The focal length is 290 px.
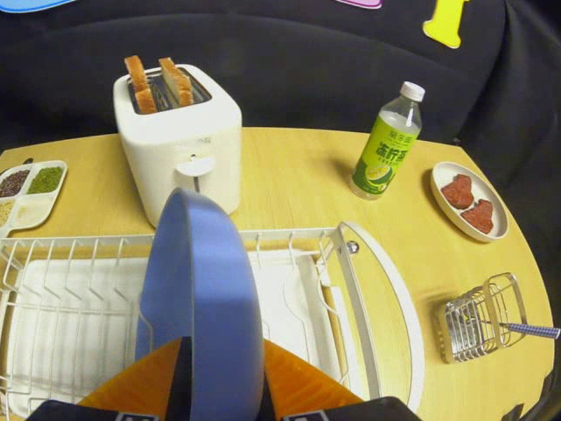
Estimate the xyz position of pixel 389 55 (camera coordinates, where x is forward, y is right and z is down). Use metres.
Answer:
(0.540, 0.273, -0.410)

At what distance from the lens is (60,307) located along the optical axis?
8.93 inches

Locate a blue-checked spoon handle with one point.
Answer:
(535, 330)

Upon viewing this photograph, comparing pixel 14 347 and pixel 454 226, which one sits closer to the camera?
pixel 14 347

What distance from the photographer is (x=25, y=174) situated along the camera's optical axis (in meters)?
0.339

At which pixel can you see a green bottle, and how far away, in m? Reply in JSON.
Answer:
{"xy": [387, 143], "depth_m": 0.368}

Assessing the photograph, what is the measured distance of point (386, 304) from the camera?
1.072 feet

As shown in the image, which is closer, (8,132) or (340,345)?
(340,345)

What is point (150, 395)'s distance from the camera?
72 millimetres

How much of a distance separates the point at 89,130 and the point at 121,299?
460mm

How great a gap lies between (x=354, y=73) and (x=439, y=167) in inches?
11.61

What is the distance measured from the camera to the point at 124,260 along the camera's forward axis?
28.4 cm

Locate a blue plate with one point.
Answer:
(200, 288)

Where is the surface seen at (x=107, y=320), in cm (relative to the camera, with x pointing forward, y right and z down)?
(23.5, -17.4, 13.1)

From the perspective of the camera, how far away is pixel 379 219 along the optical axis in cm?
42.5

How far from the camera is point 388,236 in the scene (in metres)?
0.404

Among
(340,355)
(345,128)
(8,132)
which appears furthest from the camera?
(345,128)

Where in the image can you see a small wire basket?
(483, 320)

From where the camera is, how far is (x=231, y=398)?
2.79 inches

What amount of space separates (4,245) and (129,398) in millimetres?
290

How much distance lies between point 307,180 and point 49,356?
17.71 inches

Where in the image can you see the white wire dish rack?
[40,313]

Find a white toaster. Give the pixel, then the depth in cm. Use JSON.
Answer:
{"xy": [180, 143], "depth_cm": 24.3}
